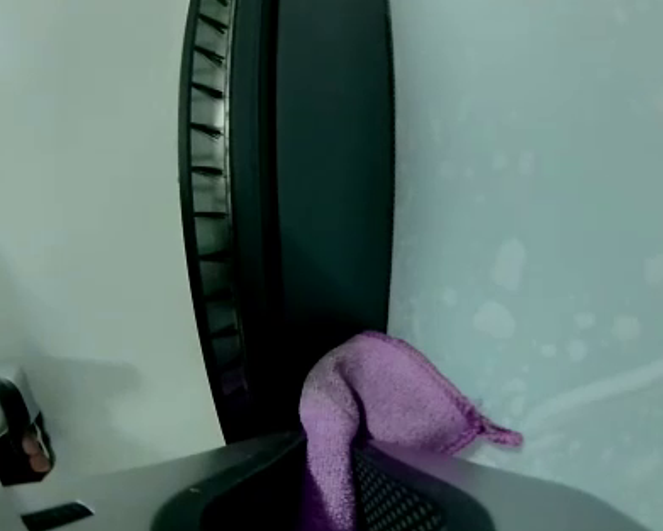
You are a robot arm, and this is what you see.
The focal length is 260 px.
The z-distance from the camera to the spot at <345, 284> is 4.4 in.
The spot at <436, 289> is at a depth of 3.9 in.
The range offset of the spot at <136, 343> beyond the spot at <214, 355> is 2.9 in.
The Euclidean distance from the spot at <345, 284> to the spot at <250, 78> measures 3.6 in.
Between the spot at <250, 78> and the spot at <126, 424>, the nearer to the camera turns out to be the spot at <250, 78>.
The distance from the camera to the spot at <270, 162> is 3.7 in.
